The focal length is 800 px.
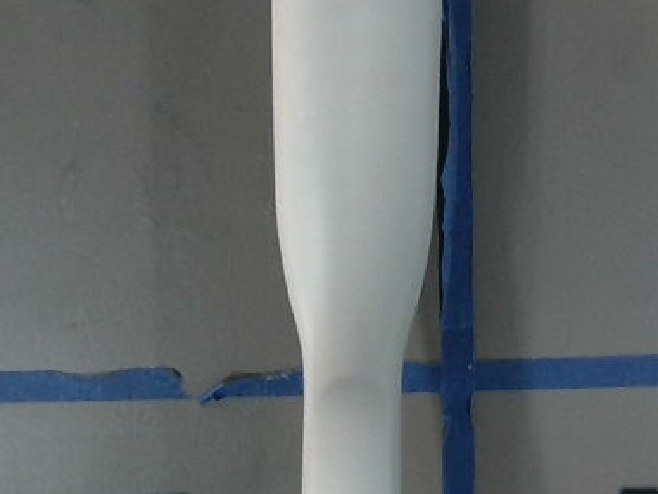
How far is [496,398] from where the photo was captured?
0.244 meters

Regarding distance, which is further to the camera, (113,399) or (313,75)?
(113,399)

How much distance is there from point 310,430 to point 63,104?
12.0 centimetres

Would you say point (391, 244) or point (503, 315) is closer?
point (391, 244)

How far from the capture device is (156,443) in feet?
0.808

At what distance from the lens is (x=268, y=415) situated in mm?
245

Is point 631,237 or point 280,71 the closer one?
point 280,71

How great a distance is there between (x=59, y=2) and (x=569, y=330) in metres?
0.178

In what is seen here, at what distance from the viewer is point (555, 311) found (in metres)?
0.240

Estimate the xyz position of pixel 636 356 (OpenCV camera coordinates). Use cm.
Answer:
(9.3, 3.3, 24.2)

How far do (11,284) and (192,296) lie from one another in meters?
0.054

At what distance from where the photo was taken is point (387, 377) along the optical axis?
190 mm

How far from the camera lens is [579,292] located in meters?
0.239

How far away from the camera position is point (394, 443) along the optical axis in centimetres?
19.2

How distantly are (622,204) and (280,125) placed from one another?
11.0cm

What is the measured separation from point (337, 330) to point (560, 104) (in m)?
0.099

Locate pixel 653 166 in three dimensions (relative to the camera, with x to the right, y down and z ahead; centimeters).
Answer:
(9.6, -2.4, 23.4)

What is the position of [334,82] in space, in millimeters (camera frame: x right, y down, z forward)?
(1, -37, 181)

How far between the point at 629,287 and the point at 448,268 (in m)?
0.055

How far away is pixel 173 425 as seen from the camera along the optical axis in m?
0.246

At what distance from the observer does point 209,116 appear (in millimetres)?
233
